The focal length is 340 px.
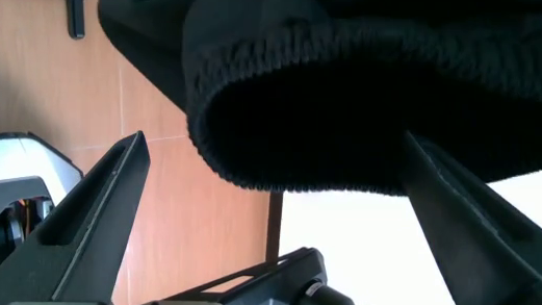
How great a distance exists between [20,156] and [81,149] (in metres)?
0.380

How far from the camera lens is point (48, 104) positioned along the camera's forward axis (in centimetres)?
101.0

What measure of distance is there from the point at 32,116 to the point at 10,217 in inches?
12.58

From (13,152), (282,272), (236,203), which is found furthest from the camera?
(236,203)

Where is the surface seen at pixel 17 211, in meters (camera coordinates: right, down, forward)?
(-0.689, 0.161, 0.863)

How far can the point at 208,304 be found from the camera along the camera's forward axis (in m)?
0.404

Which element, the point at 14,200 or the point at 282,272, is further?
the point at 14,200

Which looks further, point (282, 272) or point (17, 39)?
point (17, 39)

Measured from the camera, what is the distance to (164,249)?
147.2 centimetres

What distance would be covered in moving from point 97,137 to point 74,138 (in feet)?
0.254

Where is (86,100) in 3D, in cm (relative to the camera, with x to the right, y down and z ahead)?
(-62.0, -17.5, 109.8)

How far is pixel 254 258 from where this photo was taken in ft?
6.600

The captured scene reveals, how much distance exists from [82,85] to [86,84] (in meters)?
0.014

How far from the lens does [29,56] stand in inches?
37.26

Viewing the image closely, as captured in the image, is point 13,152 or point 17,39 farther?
point 17,39

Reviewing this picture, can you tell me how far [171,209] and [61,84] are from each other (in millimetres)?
674

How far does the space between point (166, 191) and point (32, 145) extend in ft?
2.278

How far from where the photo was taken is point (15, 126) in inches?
37.49

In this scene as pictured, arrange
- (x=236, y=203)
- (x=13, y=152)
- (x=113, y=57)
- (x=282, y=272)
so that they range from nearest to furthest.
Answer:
(x=282, y=272) → (x=13, y=152) → (x=113, y=57) → (x=236, y=203)

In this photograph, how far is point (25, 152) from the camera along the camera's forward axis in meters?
0.751

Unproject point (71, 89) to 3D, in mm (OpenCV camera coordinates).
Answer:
(-648, -206, 1053)

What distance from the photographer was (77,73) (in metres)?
1.057

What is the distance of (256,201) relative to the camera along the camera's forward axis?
190.5 cm
